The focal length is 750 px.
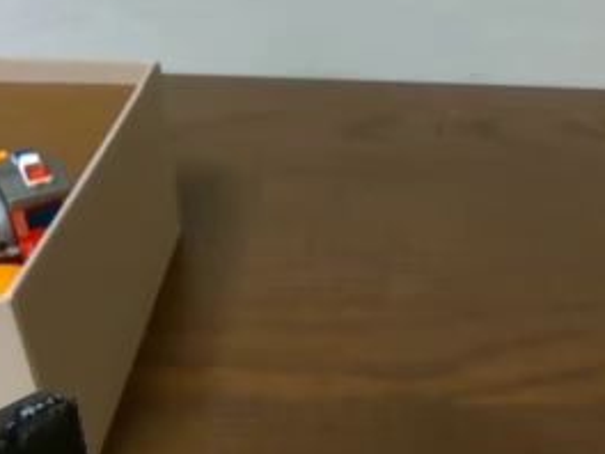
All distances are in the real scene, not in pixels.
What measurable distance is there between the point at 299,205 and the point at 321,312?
104 mm

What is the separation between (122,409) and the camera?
331 mm

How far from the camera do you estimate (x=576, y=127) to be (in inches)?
21.30

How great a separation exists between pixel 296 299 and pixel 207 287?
0.156 ft

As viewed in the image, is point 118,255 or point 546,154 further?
point 546,154

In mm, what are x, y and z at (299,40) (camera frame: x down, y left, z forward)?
(-154, 1, 615)

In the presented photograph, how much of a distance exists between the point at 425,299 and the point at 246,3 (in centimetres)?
33.0

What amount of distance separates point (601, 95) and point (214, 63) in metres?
0.326

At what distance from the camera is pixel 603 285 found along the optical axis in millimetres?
379

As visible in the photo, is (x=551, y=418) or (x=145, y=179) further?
(x=145, y=179)

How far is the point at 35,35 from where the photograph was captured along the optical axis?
64.2 cm

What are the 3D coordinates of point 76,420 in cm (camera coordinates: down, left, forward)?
(2.6, 2.9, 10.7)

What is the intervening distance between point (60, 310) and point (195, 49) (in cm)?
40.6

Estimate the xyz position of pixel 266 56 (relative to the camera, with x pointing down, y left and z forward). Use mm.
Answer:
(-143, 27, 626)

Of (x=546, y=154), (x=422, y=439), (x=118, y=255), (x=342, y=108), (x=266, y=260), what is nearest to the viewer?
(x=422, y=439)

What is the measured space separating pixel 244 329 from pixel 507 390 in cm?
12.8

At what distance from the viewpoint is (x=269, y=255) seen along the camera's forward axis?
16.50 inches

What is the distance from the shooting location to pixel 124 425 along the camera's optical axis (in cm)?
32.3

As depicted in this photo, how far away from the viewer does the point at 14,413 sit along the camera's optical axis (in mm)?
95

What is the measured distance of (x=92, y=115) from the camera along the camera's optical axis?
40.4 centimetres

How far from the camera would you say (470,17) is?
585mm

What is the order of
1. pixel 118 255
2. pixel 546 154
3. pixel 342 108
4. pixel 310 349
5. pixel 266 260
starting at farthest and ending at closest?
pixel 342 108 > pixel 546 154 > pixel 266 260 > pixel 310 349 > pixel 118 255
